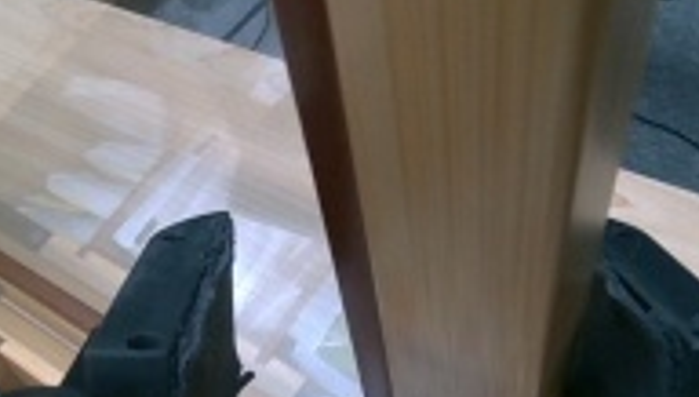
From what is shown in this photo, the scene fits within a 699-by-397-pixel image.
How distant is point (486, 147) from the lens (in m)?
0.061

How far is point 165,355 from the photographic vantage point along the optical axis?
0.070 m

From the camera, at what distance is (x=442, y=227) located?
0.231 feet

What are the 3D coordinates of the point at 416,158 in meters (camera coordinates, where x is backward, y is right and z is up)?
(-0.066, 0.005, 0.003)

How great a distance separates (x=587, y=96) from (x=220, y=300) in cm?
4.8

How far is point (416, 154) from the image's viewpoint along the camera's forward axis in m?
0.065

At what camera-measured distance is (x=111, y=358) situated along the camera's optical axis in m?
0.070

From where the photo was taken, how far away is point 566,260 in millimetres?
68

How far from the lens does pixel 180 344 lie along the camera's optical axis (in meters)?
0.073

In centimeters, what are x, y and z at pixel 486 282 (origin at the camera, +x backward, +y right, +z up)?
(-7.3, 1.2, -0.8)

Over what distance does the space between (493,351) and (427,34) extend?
0.037 meters

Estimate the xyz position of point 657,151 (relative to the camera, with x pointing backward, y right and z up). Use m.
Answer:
(-1.268, 0.486, 0.075)

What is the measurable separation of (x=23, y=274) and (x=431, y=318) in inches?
7.19

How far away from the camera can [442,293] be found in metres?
0.078

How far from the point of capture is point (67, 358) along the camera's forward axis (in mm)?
213
